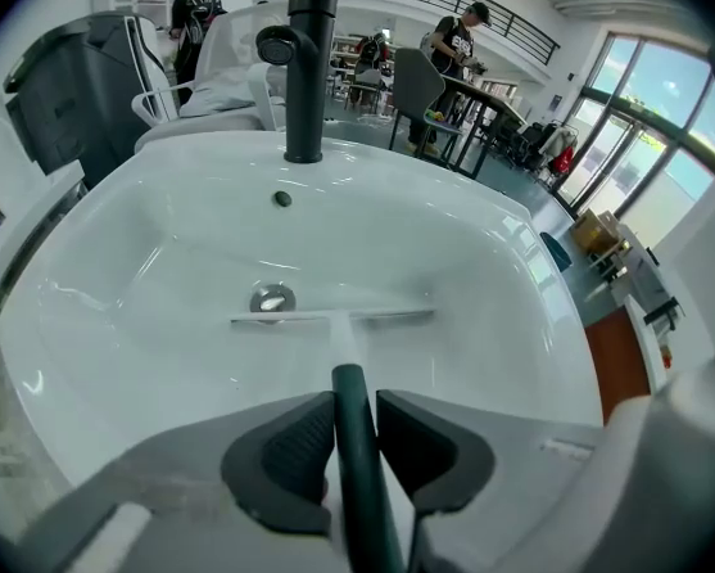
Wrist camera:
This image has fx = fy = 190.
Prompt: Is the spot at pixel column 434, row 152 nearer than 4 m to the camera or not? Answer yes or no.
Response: yes

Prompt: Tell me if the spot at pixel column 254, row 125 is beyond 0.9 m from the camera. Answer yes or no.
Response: no

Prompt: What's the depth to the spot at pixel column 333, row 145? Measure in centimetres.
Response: 21.5 cm

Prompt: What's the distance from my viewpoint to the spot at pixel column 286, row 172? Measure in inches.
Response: 7.5 in

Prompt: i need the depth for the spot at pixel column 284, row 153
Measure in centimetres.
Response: 19.8 cm

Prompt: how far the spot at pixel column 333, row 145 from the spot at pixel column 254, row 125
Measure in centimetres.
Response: 44.0 cm

